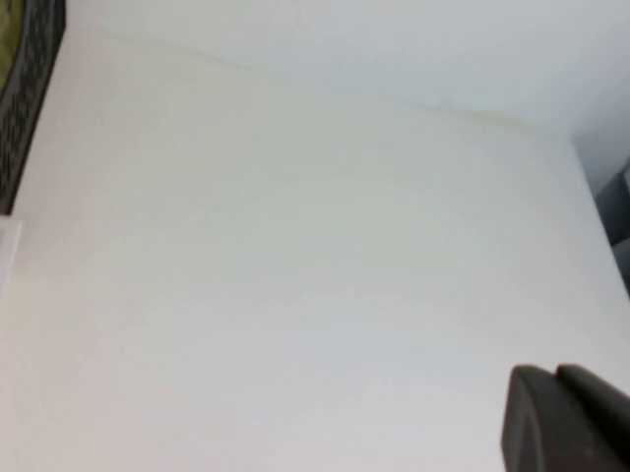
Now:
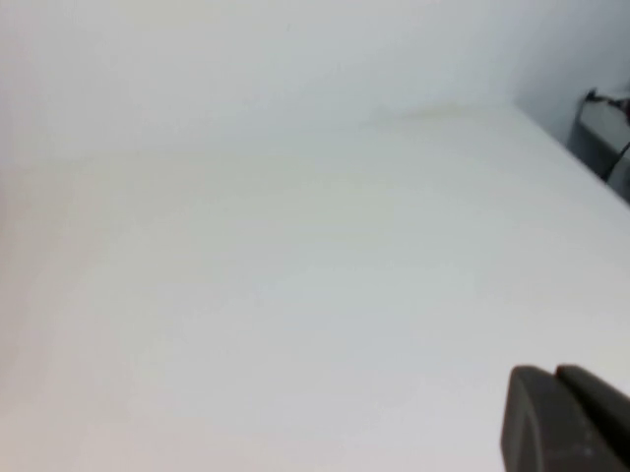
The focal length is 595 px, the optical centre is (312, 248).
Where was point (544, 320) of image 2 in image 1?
[504, 372]
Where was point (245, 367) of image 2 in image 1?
[237, 326]
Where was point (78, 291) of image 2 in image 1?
[112, 199]
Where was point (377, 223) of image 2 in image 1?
[397, 226]
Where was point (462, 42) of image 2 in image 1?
[546, 72]
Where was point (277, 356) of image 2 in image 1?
[267, 325]
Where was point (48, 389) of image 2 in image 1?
[64, 287]
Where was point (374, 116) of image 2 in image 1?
[436, 108]
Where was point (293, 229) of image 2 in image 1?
[321, 205]
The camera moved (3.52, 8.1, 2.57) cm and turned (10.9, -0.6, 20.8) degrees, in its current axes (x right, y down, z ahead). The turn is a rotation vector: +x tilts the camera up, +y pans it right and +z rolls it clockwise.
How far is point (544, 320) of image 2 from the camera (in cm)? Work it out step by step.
Same point in image 1: (504, 372)
Lens distortion: small
With the camera's turn undone = (504, 372) rotated by (-10.9, 0.6, -20.8) degrees = (574, 411)
Shift in y = 411 - 320 = 91 px
Pixels from centre = 411 - 248 = 163 px
Depth = (focal length * move down - pixels from centre * move ahead) / shift = (595 * 8.1 - 163 * 2.57) / 91 = (4819.5 - 418.91) / 91 = 4400.59 / 91 = 48.4 cm
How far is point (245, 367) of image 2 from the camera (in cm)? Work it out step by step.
Same point in image 1: (237, 326)
Lens distortion: small
With the camera's turn undone = (237, 326) rotated by (-10.9, 0.6, -20.8) degrees = (295, 465)
Shift in y = 465 - 367 = 98 px
Pixels from centre = 465 - 248 = 217 px
Depth = (focal length * move down - pixels from centre * move ahead) / shift = (595 * 8.1 - 217 * 2.57) / 98 = (4819.5 - 557.69) / 98 = 4261.81 / 98 = 43.5 cm
